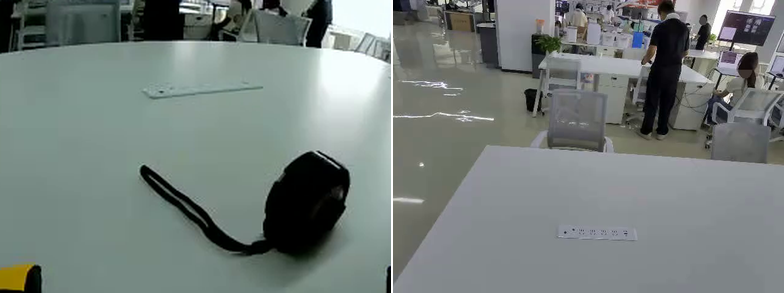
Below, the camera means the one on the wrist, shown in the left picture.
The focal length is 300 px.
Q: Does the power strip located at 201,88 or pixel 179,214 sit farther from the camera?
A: power strip located at 201,88
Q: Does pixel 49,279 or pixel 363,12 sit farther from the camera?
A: pixel 363,12
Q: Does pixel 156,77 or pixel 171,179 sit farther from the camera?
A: pixel 156,77
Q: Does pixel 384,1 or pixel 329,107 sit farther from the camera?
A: pixel 384,1
